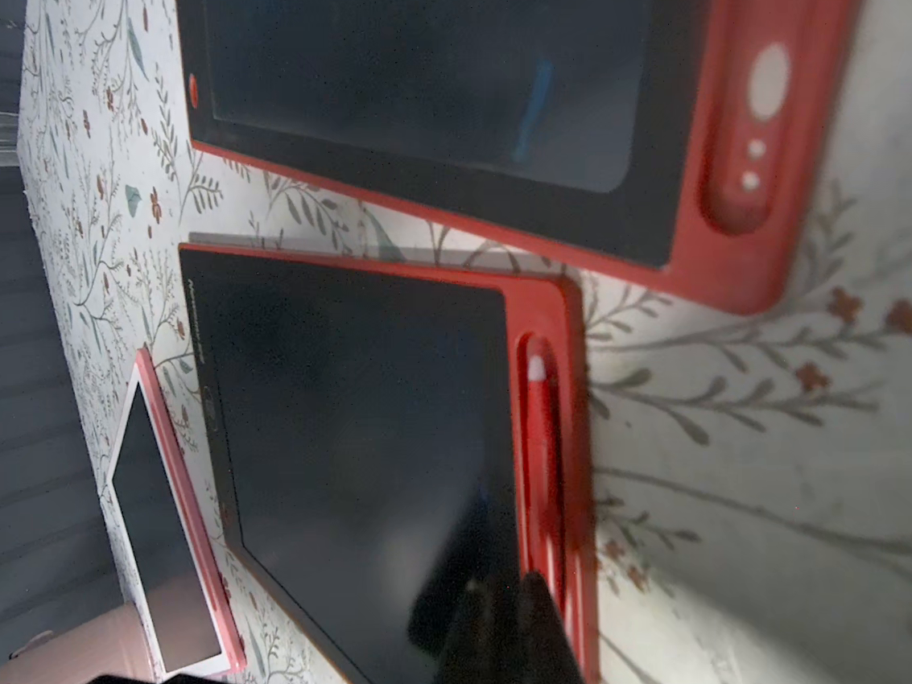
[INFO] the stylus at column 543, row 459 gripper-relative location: Right by 0.5 cm, up by 1.6 cm, forward by 1.7 cm.
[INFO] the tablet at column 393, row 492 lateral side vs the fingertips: Left.
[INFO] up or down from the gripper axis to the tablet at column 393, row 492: Down.
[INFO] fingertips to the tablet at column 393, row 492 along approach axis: 4.6 cm.
